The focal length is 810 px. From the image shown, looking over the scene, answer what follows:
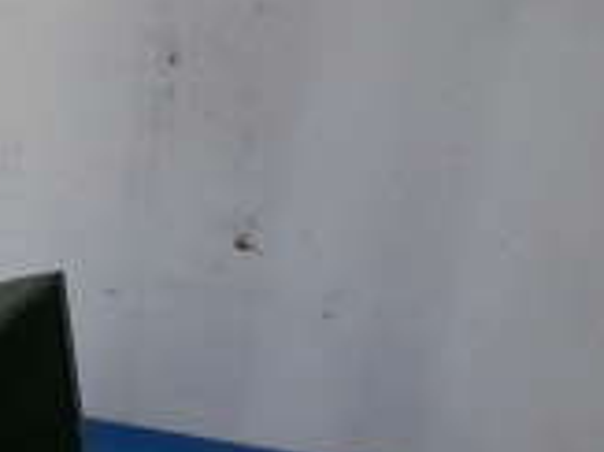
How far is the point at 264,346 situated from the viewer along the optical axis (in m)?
0.314

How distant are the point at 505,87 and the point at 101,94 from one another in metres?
0.156

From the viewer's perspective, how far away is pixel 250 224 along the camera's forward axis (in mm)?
315

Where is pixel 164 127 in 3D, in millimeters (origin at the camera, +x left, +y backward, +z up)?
(52, -322, 37)

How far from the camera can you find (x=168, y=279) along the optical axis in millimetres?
321

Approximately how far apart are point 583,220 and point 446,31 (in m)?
0.087

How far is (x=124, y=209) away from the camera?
325mm

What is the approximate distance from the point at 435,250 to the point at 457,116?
0.165 ft

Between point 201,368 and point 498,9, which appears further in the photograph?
point 201,368

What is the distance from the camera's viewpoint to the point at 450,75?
0.301 metres

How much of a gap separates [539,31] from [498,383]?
0.132 metres

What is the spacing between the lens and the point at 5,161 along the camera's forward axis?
1.096 feet

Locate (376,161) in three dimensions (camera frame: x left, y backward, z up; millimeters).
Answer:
(-29, -306, 24)

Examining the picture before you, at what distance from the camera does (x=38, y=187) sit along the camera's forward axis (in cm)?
33.1

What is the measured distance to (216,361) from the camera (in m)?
0.318

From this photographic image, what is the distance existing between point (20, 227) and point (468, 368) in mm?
186

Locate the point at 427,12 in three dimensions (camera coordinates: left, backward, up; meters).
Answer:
(-0.047, -0.303, 0.079)

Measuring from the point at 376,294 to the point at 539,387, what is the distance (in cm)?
7.1

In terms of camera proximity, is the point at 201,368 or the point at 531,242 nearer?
the point at 531,242

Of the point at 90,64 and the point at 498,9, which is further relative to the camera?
the point at 90,64

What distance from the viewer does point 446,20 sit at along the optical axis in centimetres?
30.2
